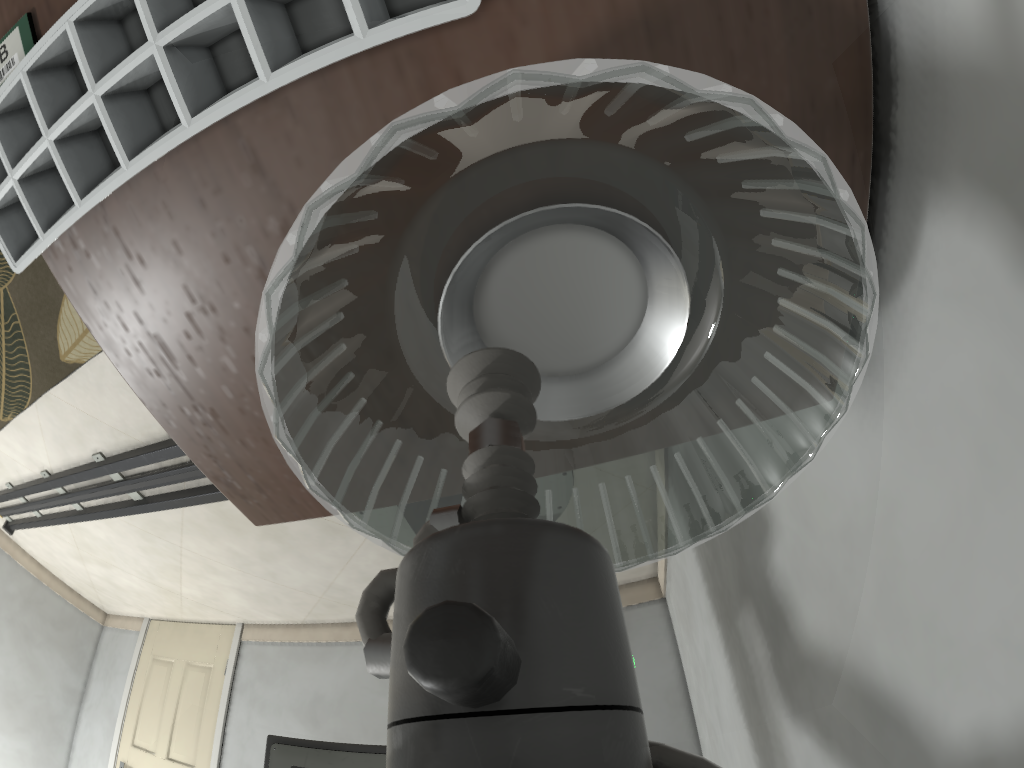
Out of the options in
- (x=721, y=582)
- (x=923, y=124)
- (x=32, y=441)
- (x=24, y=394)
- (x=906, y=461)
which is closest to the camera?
(x=923, y=124)

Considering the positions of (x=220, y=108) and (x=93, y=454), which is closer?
(x=220, y=108)

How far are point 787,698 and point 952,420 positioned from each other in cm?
47.8

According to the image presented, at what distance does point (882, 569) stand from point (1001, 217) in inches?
9.78

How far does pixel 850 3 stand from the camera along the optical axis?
11.5 centimetres

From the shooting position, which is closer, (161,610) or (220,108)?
(220,108)

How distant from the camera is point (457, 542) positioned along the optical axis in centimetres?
6.8

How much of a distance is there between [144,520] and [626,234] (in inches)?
74.55

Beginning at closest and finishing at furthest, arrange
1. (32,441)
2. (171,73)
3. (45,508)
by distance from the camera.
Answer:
(171,73)
(32,441)
(45,508)

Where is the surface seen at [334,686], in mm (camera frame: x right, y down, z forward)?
(-747, 1273, 1615)

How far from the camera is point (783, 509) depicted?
1.399 ft

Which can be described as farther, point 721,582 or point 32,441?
point 32,441

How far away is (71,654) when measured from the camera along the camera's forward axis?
5.451 ft

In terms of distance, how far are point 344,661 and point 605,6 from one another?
7.179ft

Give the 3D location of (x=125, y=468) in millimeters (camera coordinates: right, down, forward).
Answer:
(-1169, 255, 1083)

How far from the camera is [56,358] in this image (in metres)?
0.856

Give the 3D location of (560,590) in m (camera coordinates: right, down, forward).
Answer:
(0.007, 0.029, 0.062)

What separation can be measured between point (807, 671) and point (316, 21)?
2.099ft

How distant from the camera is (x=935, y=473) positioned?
0.608ft

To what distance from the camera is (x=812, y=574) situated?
14.39 inches

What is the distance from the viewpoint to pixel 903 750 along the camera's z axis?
7.28 inches

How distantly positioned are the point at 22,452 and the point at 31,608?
4.955ft

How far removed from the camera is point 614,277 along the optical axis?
0.632 feet
